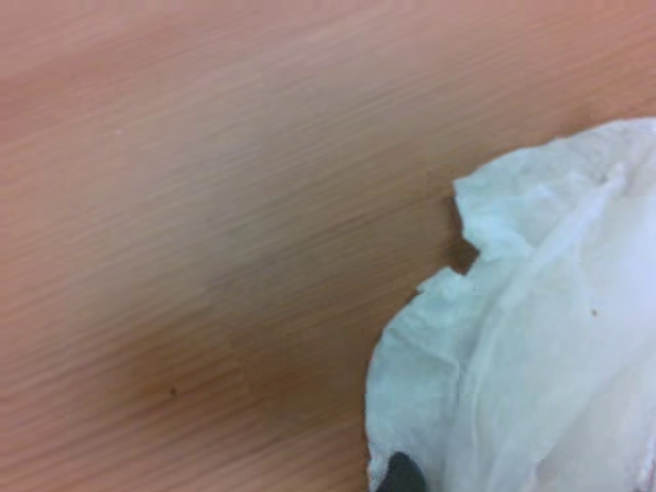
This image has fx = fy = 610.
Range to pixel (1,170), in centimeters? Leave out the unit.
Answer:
17.6
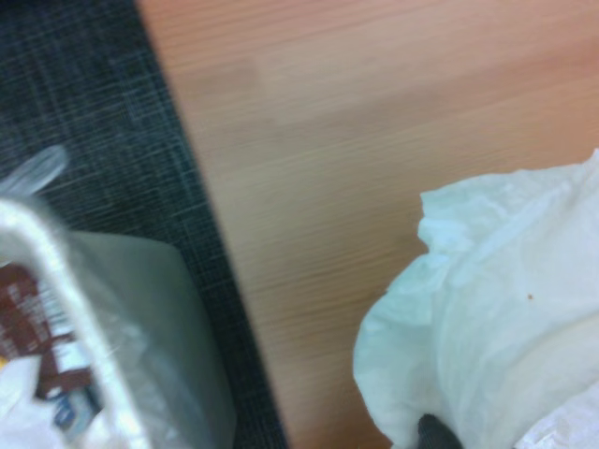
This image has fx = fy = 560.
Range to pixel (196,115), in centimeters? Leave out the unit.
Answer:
31.4
